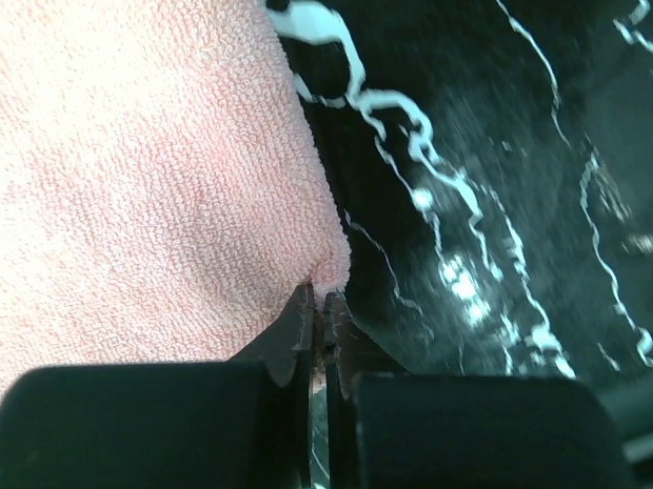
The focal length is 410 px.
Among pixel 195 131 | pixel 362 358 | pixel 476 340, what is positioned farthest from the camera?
pixel 476 340

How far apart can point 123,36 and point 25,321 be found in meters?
0.104

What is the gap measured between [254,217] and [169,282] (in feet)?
0.122

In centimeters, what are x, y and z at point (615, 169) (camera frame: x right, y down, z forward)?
(9.7, -2.5, 13.7)

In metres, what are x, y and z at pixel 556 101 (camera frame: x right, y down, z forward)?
(0.076, -0.047, 0.134)

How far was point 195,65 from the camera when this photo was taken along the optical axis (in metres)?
0.126

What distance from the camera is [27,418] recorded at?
3.1 centimetres

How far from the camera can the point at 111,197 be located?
13.4 centimetres

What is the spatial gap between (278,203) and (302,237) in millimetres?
14

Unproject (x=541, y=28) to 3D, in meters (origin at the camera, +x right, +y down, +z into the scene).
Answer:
(0.069, -0.069, 0.130)

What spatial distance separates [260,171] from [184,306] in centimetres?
5.3

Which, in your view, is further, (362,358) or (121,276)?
(121,276)

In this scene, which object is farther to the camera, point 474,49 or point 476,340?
point 476,340

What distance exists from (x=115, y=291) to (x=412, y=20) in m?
0.135

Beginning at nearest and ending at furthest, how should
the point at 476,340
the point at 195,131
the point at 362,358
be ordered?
the point at 362,358
the point at 195,131
the point at 476,340

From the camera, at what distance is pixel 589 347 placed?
151 millimetres

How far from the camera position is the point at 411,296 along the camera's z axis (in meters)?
0.154

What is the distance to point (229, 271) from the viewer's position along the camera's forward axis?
0.455ft

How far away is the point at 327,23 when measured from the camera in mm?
136

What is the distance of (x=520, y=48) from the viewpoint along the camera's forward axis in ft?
0.433

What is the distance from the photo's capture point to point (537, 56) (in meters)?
0.132

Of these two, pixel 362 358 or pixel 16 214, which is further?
pixel 16 214

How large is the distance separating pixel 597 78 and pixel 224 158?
0.403 feet
